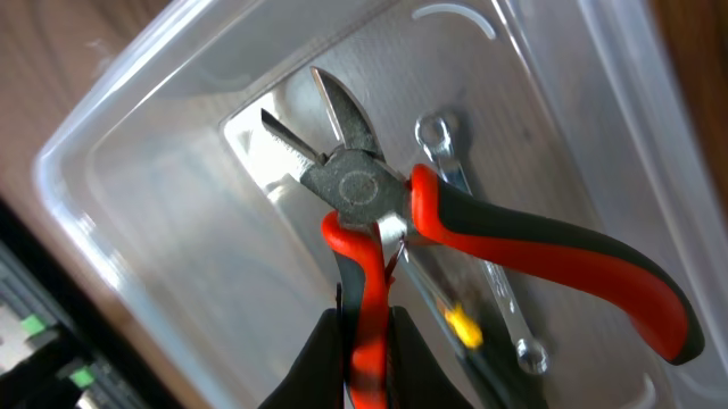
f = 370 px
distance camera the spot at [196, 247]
264 millimetres
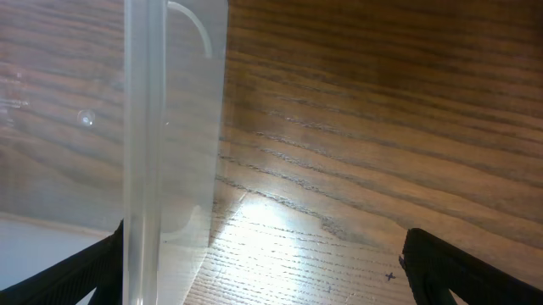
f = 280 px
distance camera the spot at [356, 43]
145 millimetres
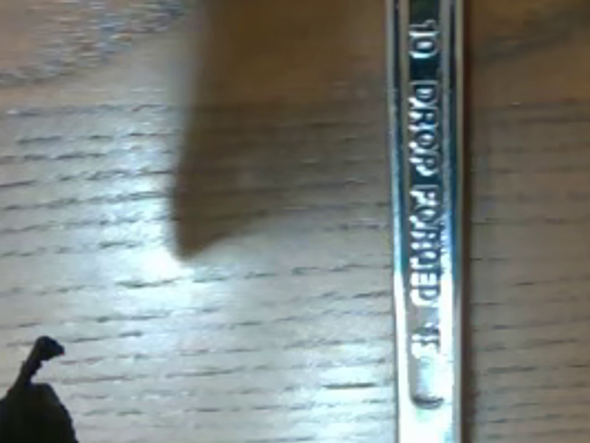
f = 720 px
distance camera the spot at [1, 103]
113 millimetres
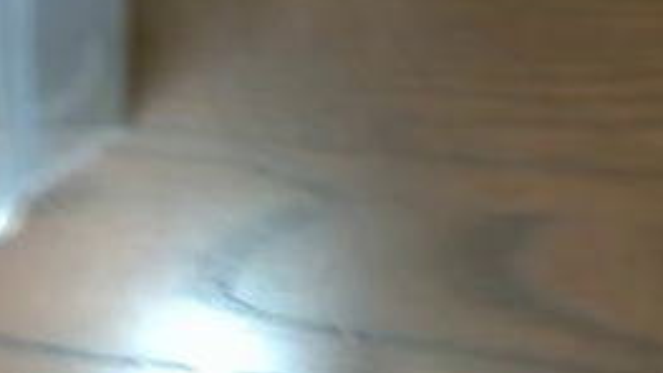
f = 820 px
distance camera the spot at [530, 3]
269 millimetres
